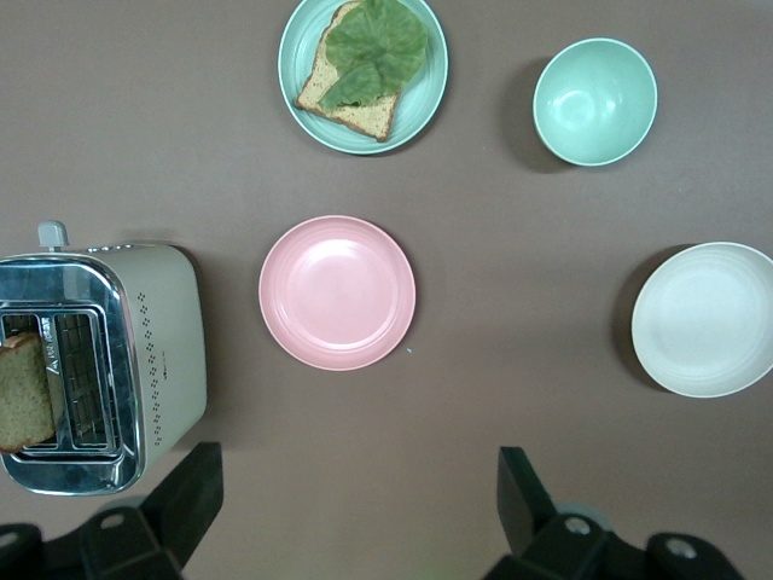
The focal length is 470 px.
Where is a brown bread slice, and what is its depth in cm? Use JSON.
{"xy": [25, 393], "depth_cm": 45.1}
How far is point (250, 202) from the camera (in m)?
0.595
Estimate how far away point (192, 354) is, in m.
0.579
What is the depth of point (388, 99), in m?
0.547
